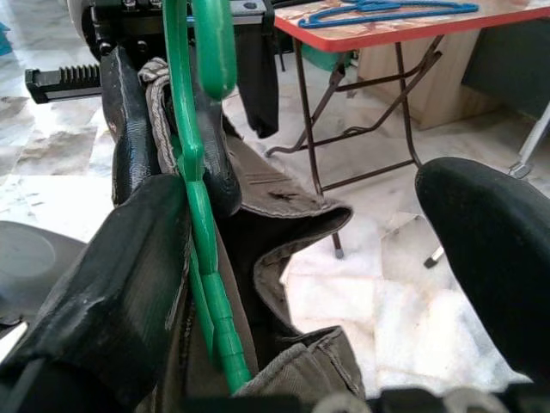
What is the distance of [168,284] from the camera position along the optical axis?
0.068 m

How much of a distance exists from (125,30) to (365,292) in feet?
3.171

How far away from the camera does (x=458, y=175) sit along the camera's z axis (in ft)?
0.271

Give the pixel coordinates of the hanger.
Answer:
(201, 232)

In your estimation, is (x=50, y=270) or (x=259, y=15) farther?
(x=50, y=270)

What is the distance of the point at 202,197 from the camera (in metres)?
0.090

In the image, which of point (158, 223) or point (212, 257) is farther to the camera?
point (212, 257)

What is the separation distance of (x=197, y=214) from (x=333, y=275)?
0.983 m

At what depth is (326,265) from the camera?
105.7 cm

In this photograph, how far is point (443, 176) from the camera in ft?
0.287

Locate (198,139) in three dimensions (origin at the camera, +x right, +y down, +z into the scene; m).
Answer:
(-0.021, -0.016, 0.089)

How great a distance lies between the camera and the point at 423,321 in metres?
0.930

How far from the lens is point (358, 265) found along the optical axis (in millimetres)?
1058

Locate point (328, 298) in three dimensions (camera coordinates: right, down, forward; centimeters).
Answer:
(14.0, 27.6, 97.6)

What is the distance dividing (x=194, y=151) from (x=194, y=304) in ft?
0.130

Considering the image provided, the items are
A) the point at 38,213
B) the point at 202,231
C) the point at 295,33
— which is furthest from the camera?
the point at 38,213

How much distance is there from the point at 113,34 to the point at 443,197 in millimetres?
138

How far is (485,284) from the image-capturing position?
2.94 inches
